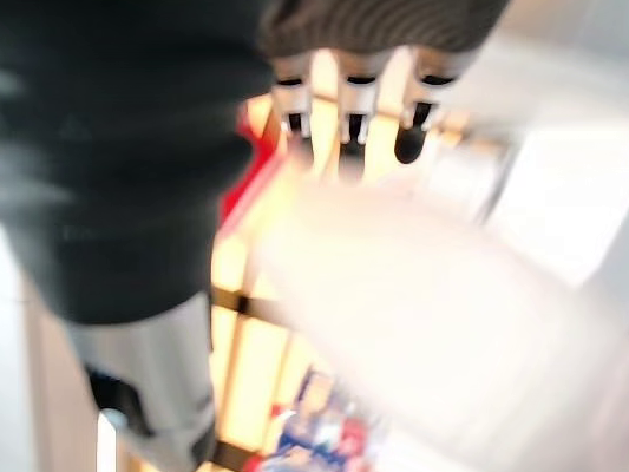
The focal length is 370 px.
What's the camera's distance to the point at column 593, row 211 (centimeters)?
28.5 cm.

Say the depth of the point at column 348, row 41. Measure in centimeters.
It's about 8.5 cm away.

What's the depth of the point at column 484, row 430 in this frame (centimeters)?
Roughly 9.8 cm.

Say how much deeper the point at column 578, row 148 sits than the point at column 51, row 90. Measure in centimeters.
Roughly 28.4 cm.

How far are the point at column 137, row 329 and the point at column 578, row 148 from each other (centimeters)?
I get 37.4 cm.

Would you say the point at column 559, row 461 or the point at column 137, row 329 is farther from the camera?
That's the point at column 559, row 461.

